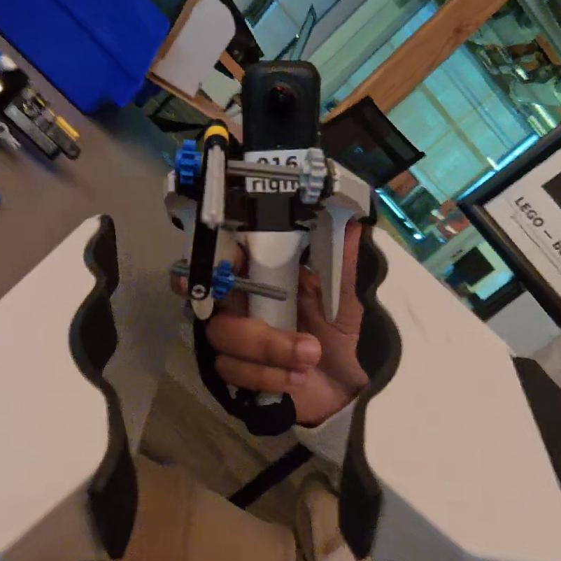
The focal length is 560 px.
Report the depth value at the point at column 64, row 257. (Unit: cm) It's about 11.2 centimetres away.
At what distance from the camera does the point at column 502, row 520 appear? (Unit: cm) 6.8 centimetres.
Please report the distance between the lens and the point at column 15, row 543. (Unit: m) Around 0.062 metres.
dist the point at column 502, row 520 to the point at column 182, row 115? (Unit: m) Estimated: 3.026 metres.
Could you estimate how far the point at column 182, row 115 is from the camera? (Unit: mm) I'd say 2909 millimetres.
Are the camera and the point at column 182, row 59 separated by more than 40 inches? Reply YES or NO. NO
